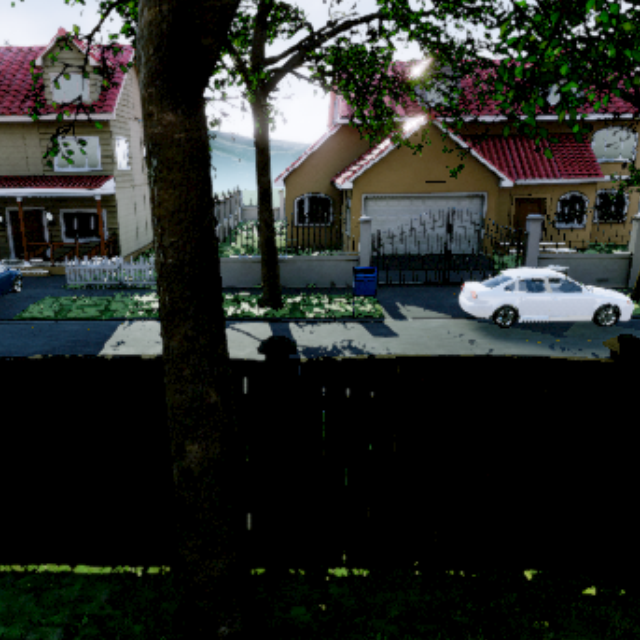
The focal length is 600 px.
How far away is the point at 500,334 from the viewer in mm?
16355

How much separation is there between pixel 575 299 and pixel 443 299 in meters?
4.28

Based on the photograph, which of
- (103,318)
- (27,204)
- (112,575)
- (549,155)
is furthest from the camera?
(27,204)

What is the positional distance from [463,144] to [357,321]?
435 inches

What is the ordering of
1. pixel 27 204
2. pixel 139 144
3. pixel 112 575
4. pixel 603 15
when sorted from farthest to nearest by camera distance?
pixel 139 144
pixel 27 204
pixel 112 575
pixel 603 15

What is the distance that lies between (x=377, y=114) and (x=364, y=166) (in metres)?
8.92

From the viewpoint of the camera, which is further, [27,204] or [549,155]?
[27,204]

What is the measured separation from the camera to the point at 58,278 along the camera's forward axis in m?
23.0

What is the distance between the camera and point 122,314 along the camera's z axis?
58.6 ft

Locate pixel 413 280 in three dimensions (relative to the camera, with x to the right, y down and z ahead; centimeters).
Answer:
(329, -141, 2210)

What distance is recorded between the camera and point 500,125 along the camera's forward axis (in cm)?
3082

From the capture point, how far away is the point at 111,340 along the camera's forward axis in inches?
609

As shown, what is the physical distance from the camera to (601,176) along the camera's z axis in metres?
29.3

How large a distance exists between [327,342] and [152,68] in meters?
11.7

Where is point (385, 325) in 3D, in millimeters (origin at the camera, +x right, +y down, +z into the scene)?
(1792, 168, 17222)

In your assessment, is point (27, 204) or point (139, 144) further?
point (139, 144)

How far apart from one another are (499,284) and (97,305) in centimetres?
1252

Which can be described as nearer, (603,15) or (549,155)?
(603,15)

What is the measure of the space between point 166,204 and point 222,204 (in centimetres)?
3061

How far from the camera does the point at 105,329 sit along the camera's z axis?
16.5 m

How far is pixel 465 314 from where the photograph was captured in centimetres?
1852

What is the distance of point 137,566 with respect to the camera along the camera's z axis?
6.31m

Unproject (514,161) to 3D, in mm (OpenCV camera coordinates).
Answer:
(9180, -7597, 29871)
